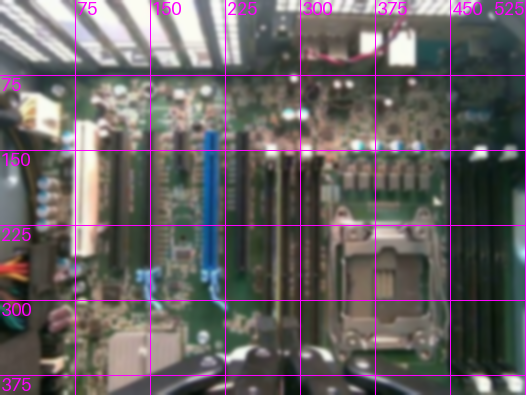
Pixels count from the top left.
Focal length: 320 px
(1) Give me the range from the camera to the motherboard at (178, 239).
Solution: 21.6 cm
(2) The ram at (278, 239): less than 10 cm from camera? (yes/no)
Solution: no
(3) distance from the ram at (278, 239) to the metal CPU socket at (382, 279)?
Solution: 7.5 cm
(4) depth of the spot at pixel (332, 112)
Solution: 22.0 cm
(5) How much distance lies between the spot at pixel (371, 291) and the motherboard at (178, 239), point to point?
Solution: 13.4 cm
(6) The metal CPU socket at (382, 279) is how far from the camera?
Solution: 21.6 cm
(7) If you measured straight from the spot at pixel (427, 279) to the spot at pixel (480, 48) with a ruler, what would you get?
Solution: 15.3 cm
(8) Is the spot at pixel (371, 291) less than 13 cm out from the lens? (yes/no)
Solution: no
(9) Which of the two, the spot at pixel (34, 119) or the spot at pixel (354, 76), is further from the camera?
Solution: the spot at pixel (354, 76)
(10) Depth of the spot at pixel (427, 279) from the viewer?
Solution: 21.7 cm
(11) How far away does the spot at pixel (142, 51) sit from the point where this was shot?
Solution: 19.6 cm
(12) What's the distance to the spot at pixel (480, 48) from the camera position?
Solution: 20.2 cm
